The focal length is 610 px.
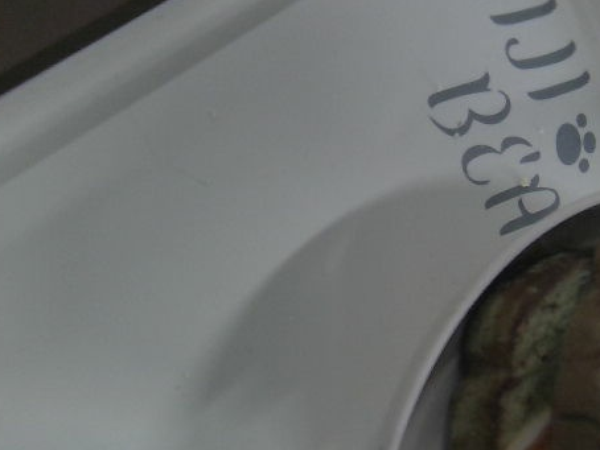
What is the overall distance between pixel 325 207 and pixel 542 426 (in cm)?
8.5

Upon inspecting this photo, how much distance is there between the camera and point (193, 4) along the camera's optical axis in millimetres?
170

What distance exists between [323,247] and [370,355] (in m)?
0.038

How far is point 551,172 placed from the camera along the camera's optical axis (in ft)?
0.714

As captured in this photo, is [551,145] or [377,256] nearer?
[377,256]

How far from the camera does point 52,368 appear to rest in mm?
157

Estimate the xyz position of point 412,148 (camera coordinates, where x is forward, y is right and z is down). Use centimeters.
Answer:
(19.6, 3.6, -2.4)

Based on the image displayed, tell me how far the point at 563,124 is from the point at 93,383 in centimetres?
17.8

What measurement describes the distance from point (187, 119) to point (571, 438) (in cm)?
12.6

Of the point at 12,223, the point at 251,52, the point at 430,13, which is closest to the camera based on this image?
the point at 12,223

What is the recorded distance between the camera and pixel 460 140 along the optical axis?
20.3 cm

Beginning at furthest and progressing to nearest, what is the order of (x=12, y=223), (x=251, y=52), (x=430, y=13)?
(x=430, y=13), (x=251, y=52), (x=12, y=223)

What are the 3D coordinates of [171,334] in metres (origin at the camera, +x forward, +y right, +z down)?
(0.168, -0.035, 0.030)

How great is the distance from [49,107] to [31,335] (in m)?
0.057

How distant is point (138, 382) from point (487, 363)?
96 millimetres

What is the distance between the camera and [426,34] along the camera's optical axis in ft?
0.647

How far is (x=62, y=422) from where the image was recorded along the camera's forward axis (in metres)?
0.158

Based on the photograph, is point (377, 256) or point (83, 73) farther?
point (377, 256)

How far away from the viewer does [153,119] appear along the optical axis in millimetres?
166

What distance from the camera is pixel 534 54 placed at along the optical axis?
214 mm

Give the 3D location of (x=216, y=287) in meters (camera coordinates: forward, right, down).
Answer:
(0.173, -0.023, 0.017)

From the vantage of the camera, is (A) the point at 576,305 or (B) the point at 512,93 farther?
(B) the point at 512,93

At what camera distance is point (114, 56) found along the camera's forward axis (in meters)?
0.162
